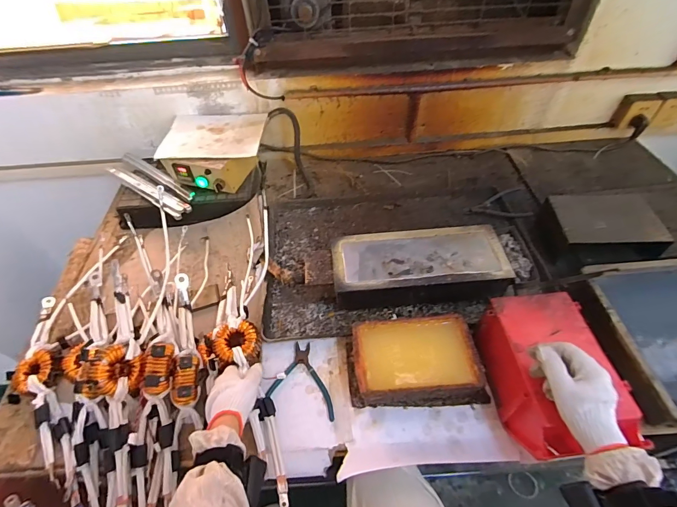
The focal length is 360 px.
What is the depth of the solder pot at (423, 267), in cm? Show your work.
Endpoints: (333, 274), (508, 259)
Physical size: about 36.4 cm
Size in the image = sqrt((508 - 333)^2 + (274 - 259)^2) = 176 px
Distance from the camera = focal length * physical size / size in the image = 360 * 36.4 / 176 = 74.5 cm
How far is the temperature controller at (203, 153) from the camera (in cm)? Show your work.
Endpoints: (153, 157), (258, 157)
Physical size: about 27.7 cm
Size in the image = 258 - 153 = 105 px
Distance from the camera = focal length * physical size / size in the image = 360 * 27.7 / 105 = 95.0 cm
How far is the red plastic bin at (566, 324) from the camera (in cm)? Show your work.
Endpoints: (530, 294), (582, 453)
Physical size: about 26.6 cm
Size in the image = sqrt((582 - 530)^2 + (453 - 294)^2) = 167 px
Distance from the camera = focal length * physical size / size in the image = 360 * 26.6 / 167 = 57.3 cm
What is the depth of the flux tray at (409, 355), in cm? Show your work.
Endpoints: (349, 378), (483, 367)
Physical size: about 23.4 cm
Size in the image = sqrt((483 - 349)^2 + (378 - 367)^2) = 134 px
Distance from the camera = focal length * physical size / size in the image = 360 * 23.4 / 134 = 62.9 cm
